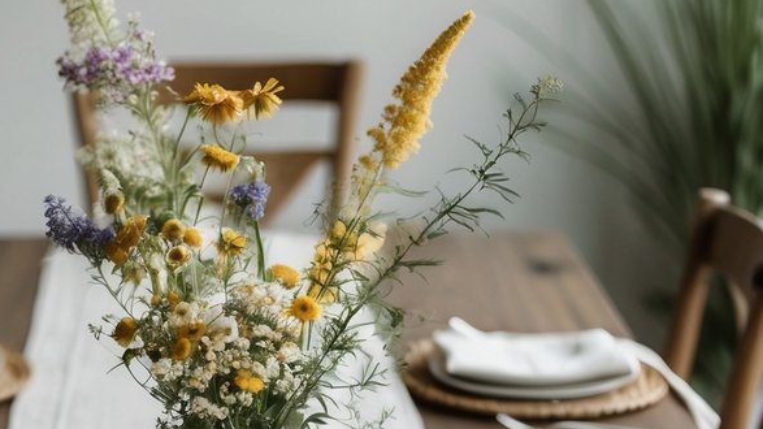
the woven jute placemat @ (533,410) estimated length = 25 centimetres
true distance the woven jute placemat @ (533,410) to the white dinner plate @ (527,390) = 4 centimetres
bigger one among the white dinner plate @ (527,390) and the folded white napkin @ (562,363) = the folded white napkin
